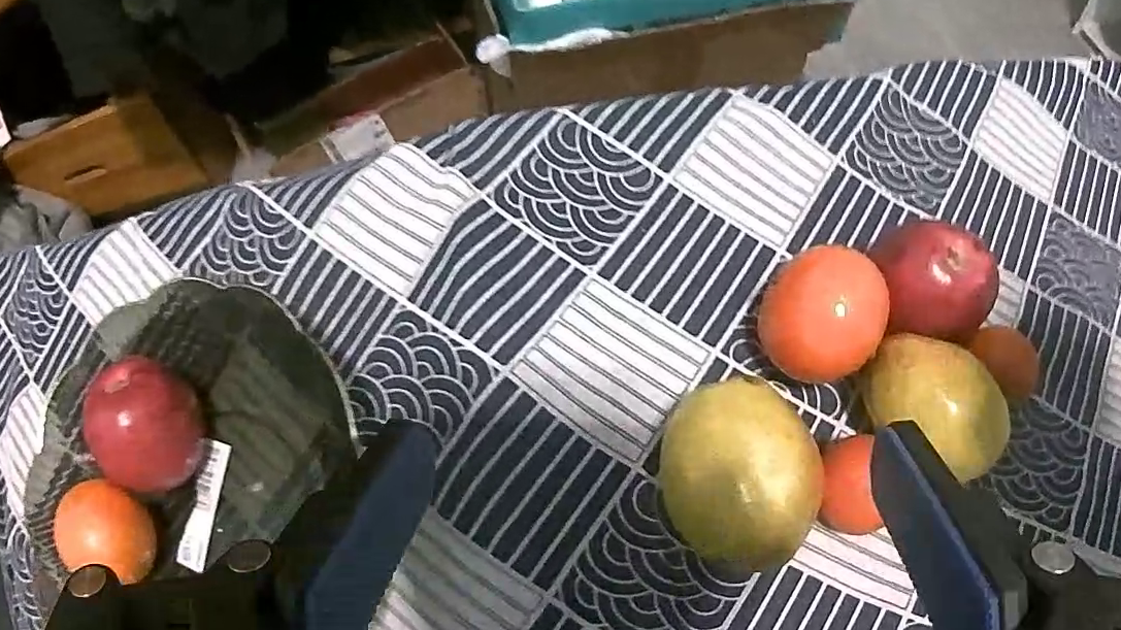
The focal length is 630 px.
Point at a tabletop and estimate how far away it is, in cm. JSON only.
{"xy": [551, 301], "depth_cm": 31.0}
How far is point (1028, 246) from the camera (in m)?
0.359
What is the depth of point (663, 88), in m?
0.586
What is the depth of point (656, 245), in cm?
33.9
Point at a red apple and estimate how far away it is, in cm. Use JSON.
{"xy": [143, 425], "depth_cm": 22.5}
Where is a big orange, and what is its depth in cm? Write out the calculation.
Pixel: (824, 313)
Edge pixels: (791, 376), (858, 250)
Size in the image = sqrt((858 - 791)**2 + (376 - 250)**2) = 143 px
Real size ~ 6.5 cm
Distance from the camera = focal length * real size / size in the image = 630 * 6.5 / 143 = 28.6 cm
